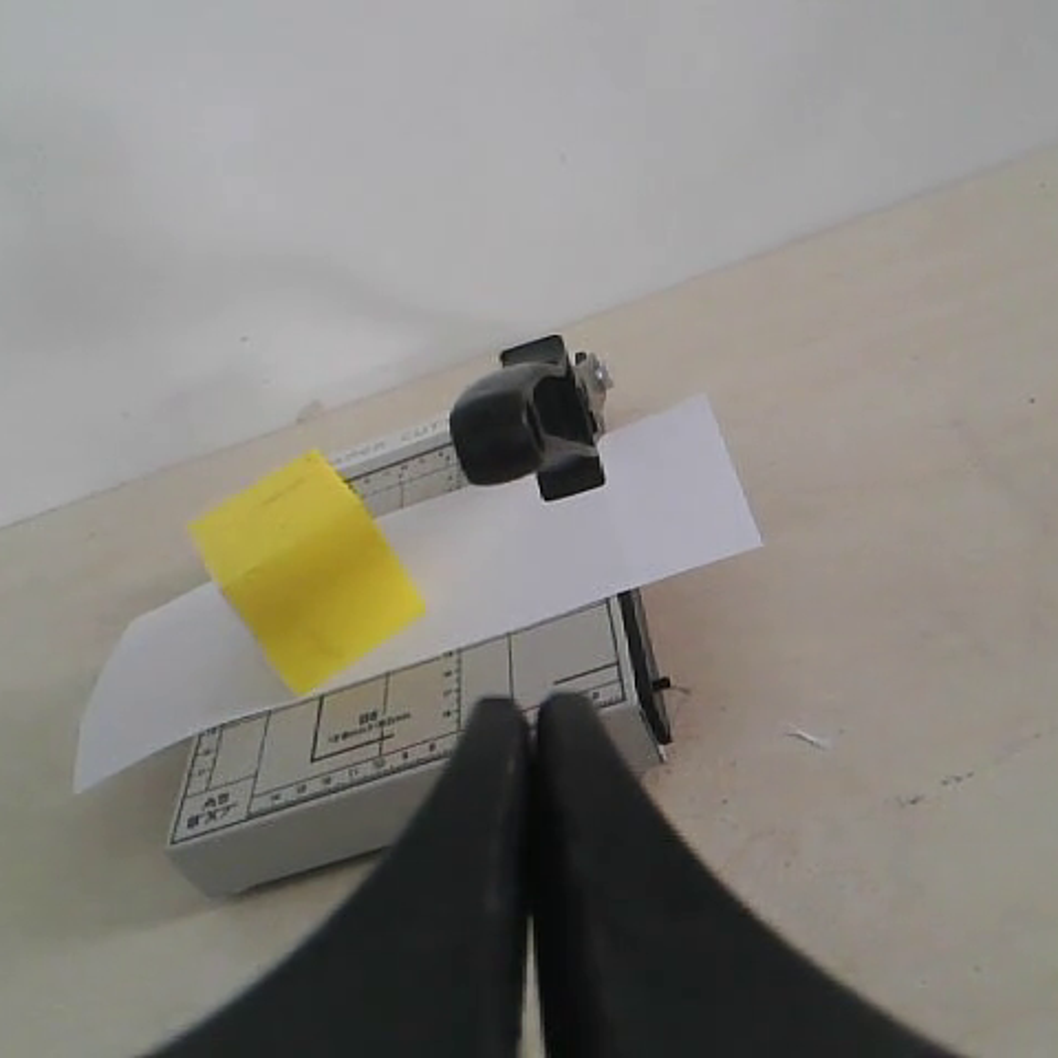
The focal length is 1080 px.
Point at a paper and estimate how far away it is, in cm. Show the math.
Position in the image: (292, 549)
Edges: (252, 488), (362, 653)
Size in the image = √((362 − 252)² + (653 − 488)²) = 198 px
True size ≈ 8.0 cm
Depth = focal length × true size ÷ size in the image = 1080 × 8.0 ÷ 198 = 43.6 cm
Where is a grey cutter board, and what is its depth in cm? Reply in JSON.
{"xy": [307, 783], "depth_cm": 38.5}
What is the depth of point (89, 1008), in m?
0.393
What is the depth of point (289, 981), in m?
0.067
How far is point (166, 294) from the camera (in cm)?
65.9
